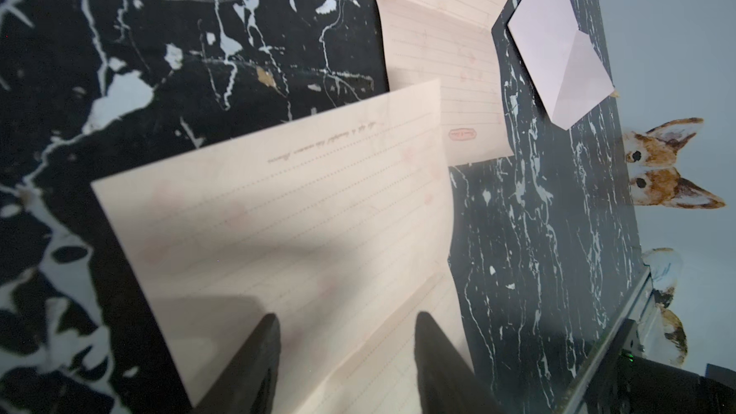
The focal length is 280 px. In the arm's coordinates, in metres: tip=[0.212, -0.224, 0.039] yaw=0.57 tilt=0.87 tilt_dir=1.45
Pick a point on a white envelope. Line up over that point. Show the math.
White envelope: pixel (566, 70)
Spot straight below the gripper: (310, 307)
Error right in the image ≈ 0.348 m
Error up in the image ≈ 0.202 m
Image right, in the arm's axes = (cos(yaw), sin(yaw)) = (cos(0.57), sin(0.57)) = (0.842, 0.540)
Image up, in the arm's axes = (-sin(yaw), cos(yaw)) = (-0.540, 0.842)
Move = error right × image right + error up × image up = 0.348 × (0.842, 0.540) + 0.202 × (-0.540, 0.842) = (0.184, 0.358) m
Goal = tip + move = (0.212, -0.224) + (0.184, 0.358) = (0.396, 0.134) m
Distance to move = √(0.184² + 0.358²) = 0.403 m
Lined up already (within 0.02 m)? 0.403 ≥ 0.02, so no
